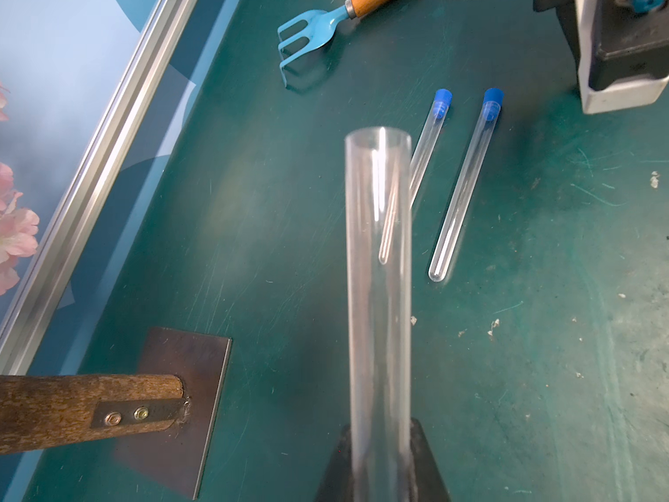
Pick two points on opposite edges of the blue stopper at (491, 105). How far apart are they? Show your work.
True size ~ 2.6 cm
Opposite edges: (488, 120), (495, 88)
Size in pixels = sqrt((495 - 488)**2 + (120 - 88)**2) = 33 px
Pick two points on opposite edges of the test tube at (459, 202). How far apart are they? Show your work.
True size ~ 16.0 cm
Opposite edges: (435, 281), (496, 88)
Size in pixels = sqrt((496 - 435)**2 + (281 - 88)**2) = 202 px
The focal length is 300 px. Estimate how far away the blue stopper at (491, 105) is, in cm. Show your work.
Distance from the camera = focal length * true size / size in pixels = 300 * 2.6 / 33 = 23.6 cm
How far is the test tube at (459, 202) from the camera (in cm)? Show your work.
Distance from the camera = focal length * true size / size in pixels = 300 * 16.0 / 202 = 23.8 cm
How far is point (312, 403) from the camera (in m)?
0.25
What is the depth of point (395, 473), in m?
0.07
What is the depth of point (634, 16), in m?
0.12
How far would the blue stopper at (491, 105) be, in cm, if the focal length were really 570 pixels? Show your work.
Distance from the camera = focal length * true size / size in pixels = 570 * 2.6 / 33 = 44.9 cm
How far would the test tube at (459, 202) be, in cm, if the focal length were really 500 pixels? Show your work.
Distance from the camera = focal length * true size / size in pixels = 500 * 16.0 / 202 = 39.6 cm
